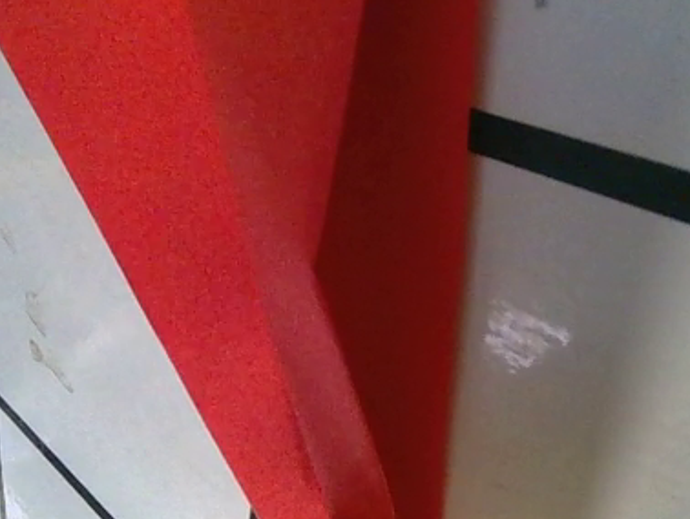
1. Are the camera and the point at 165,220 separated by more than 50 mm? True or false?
True.
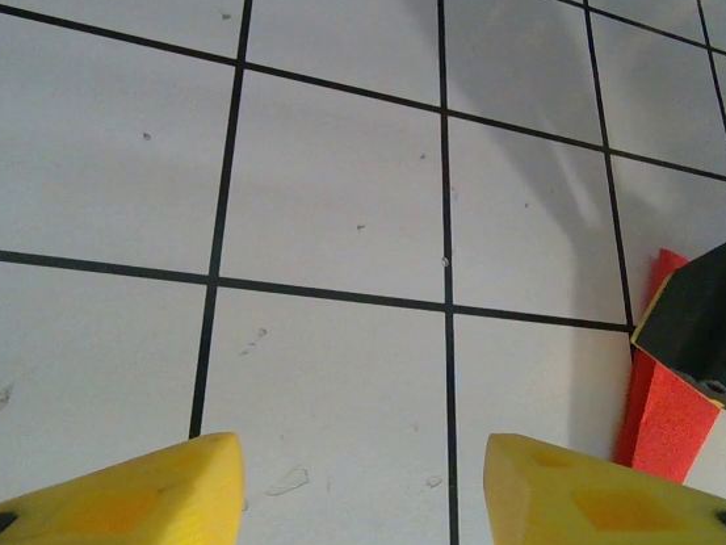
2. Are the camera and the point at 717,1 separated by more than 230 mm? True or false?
True.
